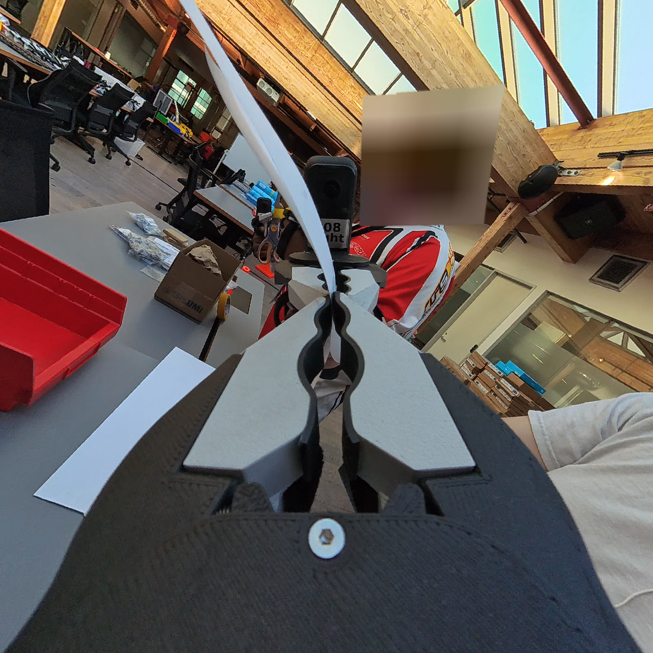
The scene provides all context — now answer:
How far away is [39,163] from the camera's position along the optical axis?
1054 mm

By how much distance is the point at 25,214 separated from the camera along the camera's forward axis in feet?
3.473

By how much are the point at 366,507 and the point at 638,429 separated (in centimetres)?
37.4

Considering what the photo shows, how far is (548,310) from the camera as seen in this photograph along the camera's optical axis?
4.264m

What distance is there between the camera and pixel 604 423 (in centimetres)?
37.5

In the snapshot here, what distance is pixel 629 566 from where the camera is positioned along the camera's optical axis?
0.244 m

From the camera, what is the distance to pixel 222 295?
3.625ft

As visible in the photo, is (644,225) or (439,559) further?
(644,225)

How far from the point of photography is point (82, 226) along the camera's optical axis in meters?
1.050

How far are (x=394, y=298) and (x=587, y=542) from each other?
0.604 meters

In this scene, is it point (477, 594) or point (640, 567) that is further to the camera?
point (640, 567)

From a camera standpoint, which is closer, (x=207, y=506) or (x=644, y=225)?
(x=207, y=506)

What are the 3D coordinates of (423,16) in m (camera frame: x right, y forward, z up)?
(0.903, 2.821, 2.886)

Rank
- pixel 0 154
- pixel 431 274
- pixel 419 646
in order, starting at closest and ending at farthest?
pixel 419 646 < pixel 431 274 < pixel 0 154

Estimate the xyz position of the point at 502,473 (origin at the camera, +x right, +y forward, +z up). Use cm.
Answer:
(3.6, 6.3, -3.0)

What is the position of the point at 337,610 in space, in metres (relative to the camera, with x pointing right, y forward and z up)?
(0.001, 0.043, -0.040)

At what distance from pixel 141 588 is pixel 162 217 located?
186.02 inches

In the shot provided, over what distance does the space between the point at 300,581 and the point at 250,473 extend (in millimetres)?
24

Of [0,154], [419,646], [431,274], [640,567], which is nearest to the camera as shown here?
[419,646]

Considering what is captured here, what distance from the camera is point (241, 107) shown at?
0.109 m

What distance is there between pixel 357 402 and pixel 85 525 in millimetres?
59

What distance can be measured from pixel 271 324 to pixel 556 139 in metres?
4.832

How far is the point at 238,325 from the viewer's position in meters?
1.184
